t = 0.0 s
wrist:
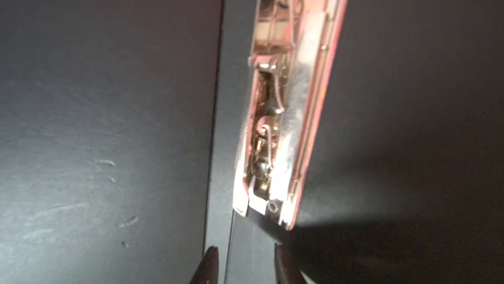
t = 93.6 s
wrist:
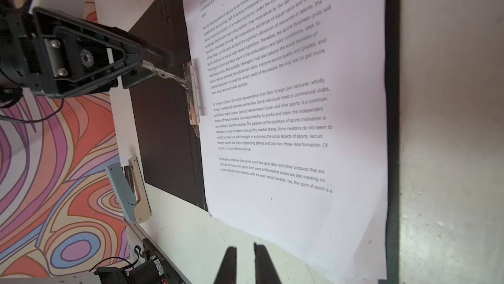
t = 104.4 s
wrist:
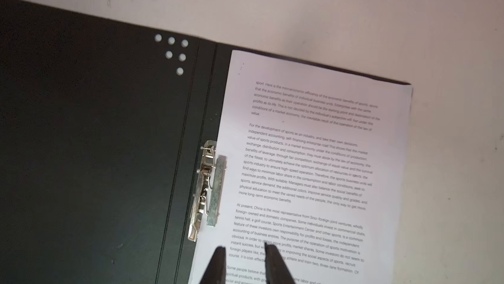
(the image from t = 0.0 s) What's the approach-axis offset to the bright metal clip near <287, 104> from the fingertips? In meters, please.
That'd be 0.025 m.
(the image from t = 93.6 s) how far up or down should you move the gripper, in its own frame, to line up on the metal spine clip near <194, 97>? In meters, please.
Target offset 0.016 m up.
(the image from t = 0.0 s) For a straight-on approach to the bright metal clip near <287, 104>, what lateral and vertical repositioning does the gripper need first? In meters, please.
Go 0.021 m right and 0.062 m up.
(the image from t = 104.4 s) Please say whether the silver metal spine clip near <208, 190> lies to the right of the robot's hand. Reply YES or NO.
NO
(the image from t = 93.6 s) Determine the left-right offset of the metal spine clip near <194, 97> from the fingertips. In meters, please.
Looks like 0.064 m left.
